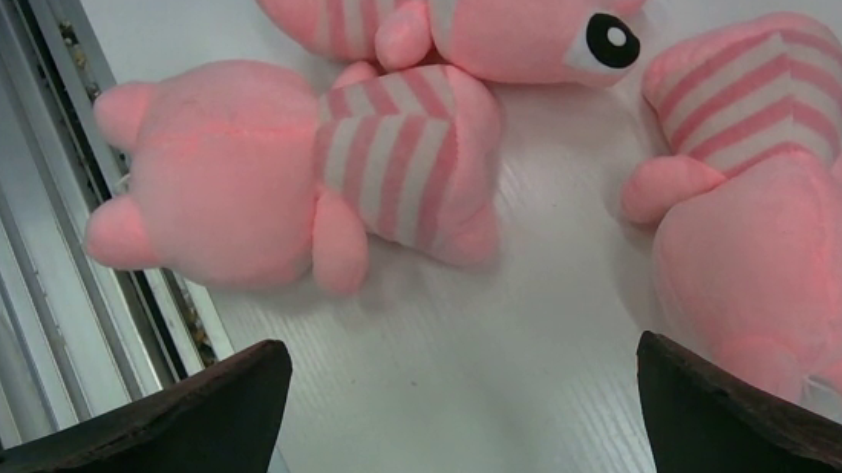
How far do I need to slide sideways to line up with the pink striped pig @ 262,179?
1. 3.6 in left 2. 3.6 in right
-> 1
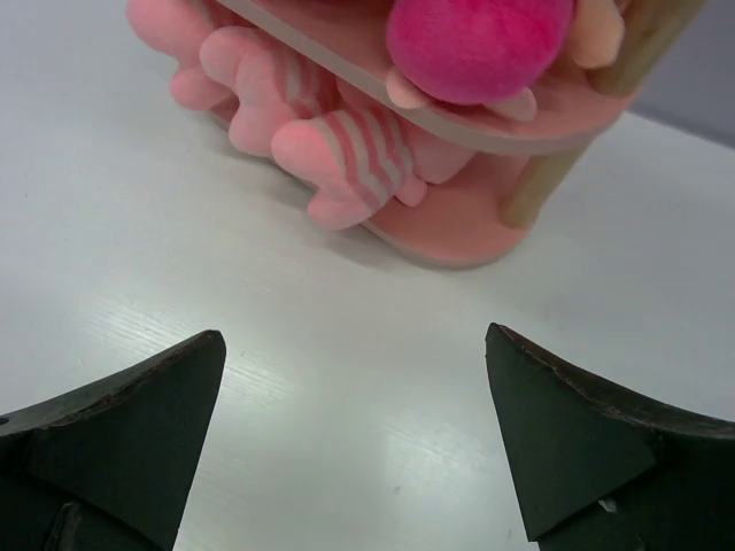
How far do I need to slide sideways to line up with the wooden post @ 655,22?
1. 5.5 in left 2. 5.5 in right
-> 2
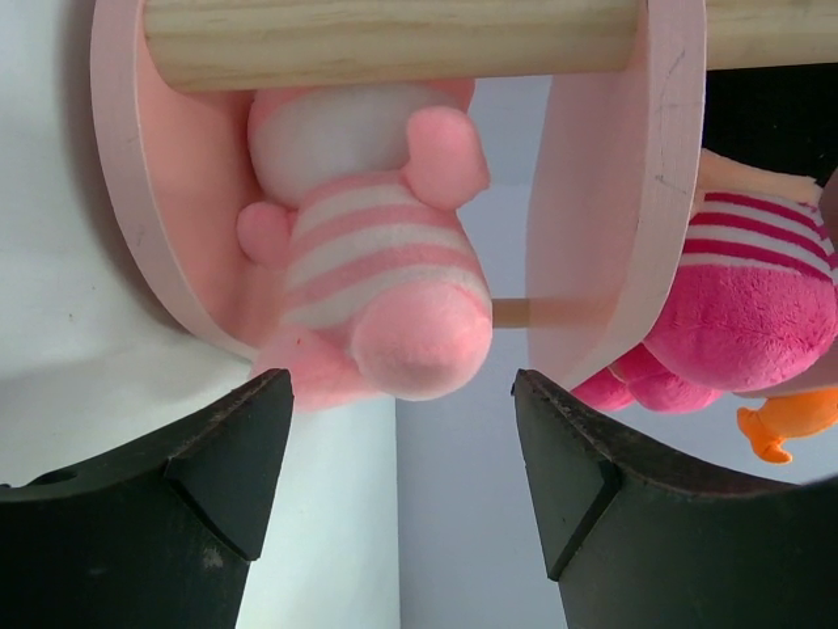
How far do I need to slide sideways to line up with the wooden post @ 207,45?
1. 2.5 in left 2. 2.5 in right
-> 1
